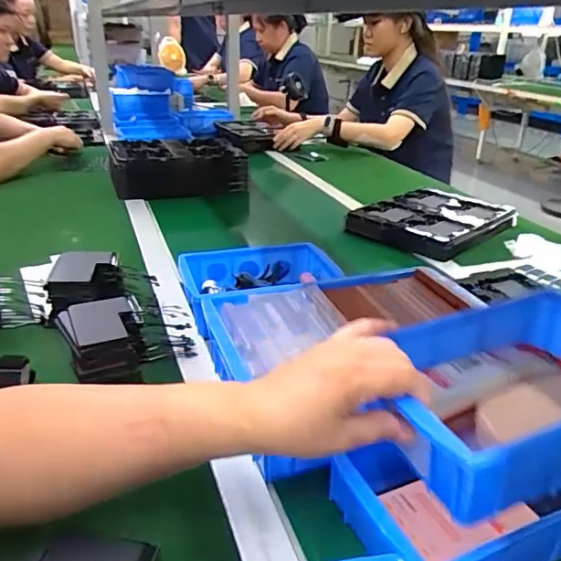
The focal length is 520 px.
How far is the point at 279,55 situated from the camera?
2.75m

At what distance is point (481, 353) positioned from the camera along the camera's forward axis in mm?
421

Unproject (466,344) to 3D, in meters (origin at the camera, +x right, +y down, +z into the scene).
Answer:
(0.149, 0.052, 0.416)

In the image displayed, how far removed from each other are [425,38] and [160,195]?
1.08 m

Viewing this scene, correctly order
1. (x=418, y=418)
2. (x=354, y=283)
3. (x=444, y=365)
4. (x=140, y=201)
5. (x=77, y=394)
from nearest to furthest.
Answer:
1. (x=418, y=418)
2. (x=77, y=394)
3. (x=444, y=365)
4. (x=354, y=283)
5. (x=140, y=201)

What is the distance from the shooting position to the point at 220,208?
1230 millimetres

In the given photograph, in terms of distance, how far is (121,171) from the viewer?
118.3 centimetres

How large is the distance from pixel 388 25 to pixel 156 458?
1690 mm

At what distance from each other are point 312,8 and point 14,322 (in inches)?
37.46

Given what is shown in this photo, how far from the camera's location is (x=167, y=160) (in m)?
1.20

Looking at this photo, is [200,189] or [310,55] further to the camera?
[310,55]

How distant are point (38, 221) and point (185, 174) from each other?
13.37 inches

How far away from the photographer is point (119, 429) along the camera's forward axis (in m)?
0.33

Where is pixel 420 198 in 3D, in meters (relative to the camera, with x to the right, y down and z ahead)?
(0.301, -0.176, 1.117)

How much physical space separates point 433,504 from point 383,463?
5.2cm

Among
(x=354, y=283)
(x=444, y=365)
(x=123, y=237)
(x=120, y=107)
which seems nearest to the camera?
(x=444, y=365)

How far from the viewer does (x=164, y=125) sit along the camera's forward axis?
66.70 inches

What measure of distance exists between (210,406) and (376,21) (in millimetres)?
1668

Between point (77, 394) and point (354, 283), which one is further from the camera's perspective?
point (354, 283)

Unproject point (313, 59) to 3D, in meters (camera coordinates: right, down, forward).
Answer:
(0.170, -1.125, 2.650)

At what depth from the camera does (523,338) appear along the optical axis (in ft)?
1.39

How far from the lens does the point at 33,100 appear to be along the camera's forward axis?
1.99 meters

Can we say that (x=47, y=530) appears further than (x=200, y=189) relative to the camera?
No
